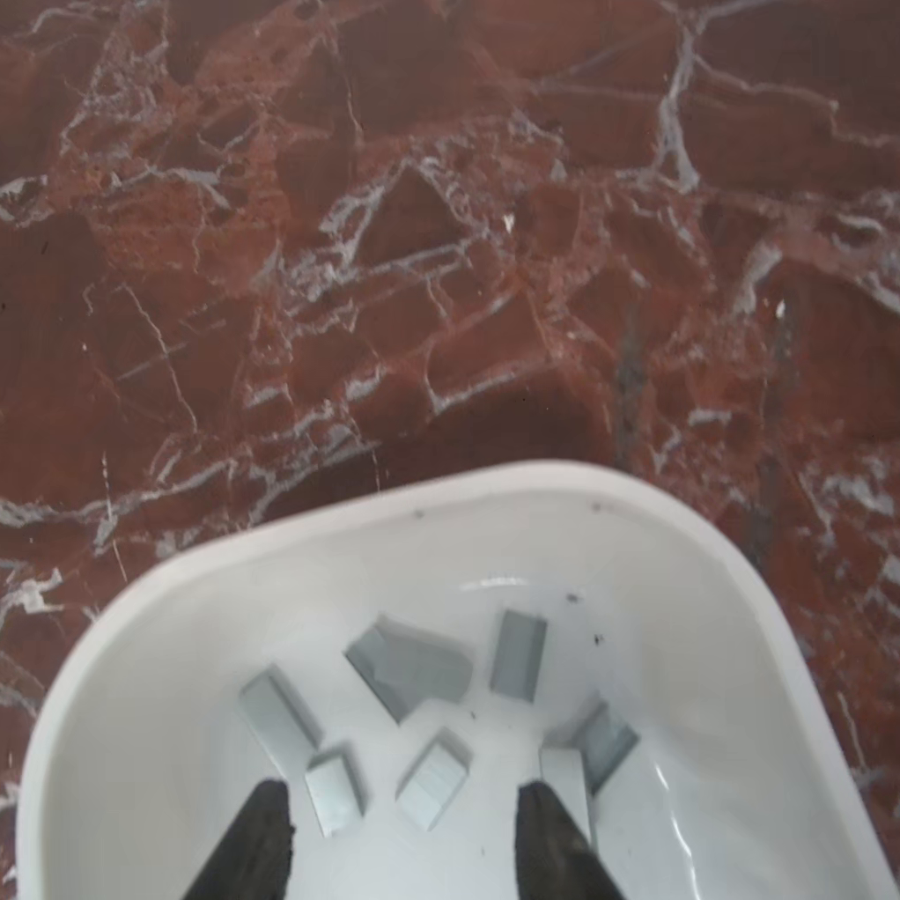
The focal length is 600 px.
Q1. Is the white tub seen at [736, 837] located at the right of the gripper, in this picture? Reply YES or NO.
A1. YES

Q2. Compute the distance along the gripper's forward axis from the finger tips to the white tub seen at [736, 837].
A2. ~1.5 in

